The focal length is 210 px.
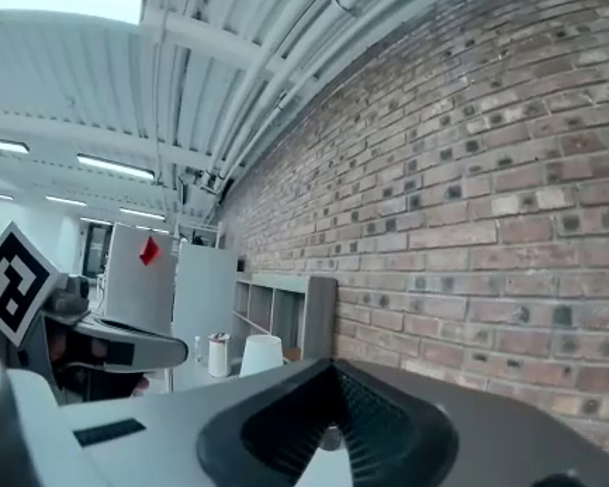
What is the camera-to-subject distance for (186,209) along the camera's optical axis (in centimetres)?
420.7

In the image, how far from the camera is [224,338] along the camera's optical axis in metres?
1.078

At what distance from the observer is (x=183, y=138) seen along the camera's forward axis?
2.492 metres

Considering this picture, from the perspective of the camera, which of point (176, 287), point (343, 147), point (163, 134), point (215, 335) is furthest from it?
point (163, 134)

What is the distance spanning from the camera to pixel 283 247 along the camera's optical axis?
1.238 meters

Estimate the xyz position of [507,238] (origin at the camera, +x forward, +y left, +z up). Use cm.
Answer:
(33.6, -42.6, 1.8)

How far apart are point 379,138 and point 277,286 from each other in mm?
714

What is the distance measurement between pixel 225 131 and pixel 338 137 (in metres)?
1.237

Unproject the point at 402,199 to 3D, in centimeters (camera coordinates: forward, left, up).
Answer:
(59.5, -29.4, 13.8)

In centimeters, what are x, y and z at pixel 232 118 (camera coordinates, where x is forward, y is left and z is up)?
(155.7, 58.2, 98.6)

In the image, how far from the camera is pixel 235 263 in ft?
5.794

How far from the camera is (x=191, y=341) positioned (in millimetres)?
1504

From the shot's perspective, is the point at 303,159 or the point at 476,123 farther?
the point at 303,159

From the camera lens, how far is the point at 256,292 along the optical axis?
1152 millimetres

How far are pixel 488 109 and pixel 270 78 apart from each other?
4.879ft

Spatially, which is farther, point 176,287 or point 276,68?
point 176,287

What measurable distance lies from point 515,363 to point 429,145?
0.603m

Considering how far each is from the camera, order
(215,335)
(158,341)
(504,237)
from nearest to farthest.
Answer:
(158,341)
(504,237)
(215,335)

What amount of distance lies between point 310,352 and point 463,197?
0.667 metres

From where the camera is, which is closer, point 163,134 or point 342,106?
point 342,106

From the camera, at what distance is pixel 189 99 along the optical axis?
1.824 m

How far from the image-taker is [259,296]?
1157 mm

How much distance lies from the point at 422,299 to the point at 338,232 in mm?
430
